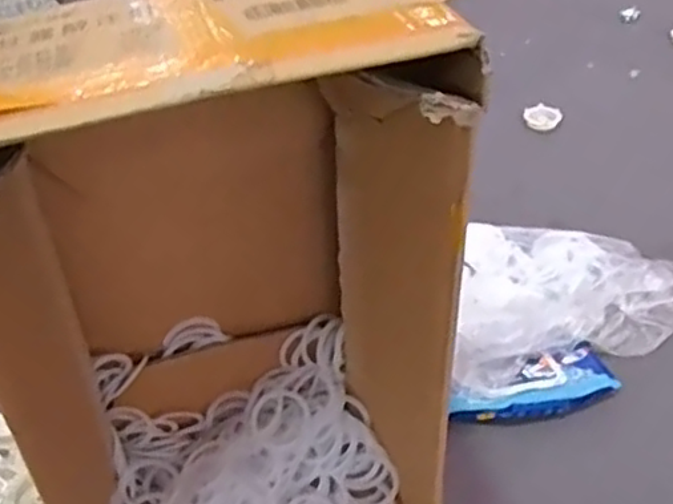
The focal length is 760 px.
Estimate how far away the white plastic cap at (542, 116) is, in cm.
127.0
